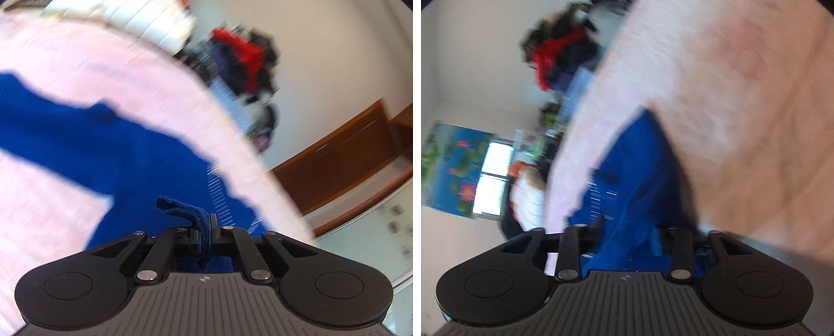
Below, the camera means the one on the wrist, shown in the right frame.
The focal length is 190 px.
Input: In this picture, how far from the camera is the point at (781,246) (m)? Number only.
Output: 0.072
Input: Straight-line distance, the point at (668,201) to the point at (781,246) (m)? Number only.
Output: 0.090
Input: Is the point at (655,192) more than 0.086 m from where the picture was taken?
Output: Yes.
